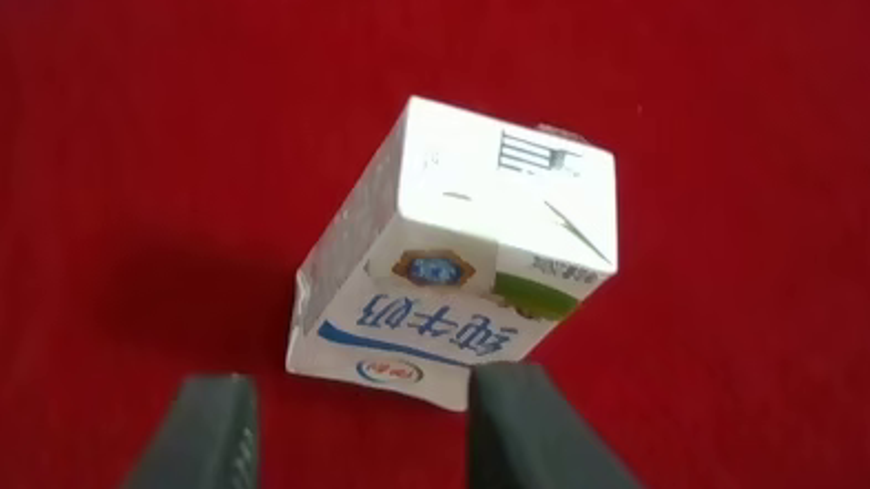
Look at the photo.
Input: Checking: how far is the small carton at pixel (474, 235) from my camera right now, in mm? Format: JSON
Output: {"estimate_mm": 359}
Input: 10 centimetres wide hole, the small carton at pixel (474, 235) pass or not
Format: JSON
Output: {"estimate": true}
